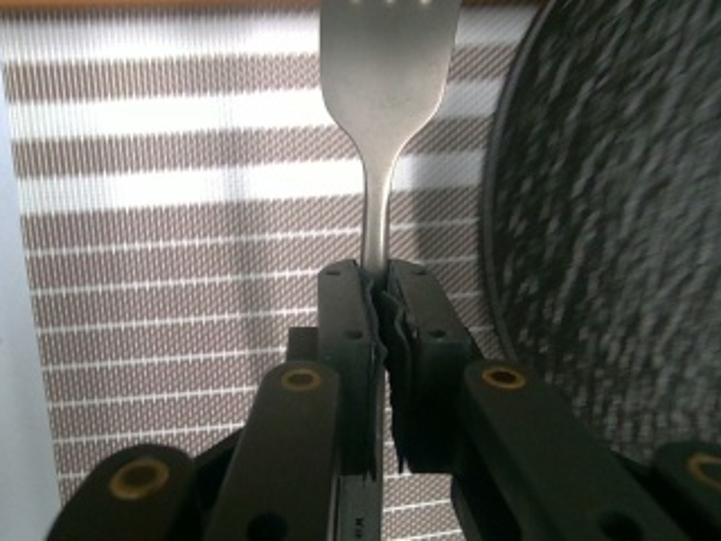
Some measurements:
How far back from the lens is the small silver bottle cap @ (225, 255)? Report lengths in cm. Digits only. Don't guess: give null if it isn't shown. null
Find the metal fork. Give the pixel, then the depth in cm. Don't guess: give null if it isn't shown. (388, 102), 9.8 cm
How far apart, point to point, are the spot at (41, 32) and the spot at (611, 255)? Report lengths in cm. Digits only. 19.3
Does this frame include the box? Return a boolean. false
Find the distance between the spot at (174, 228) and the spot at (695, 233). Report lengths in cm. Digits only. 17.5
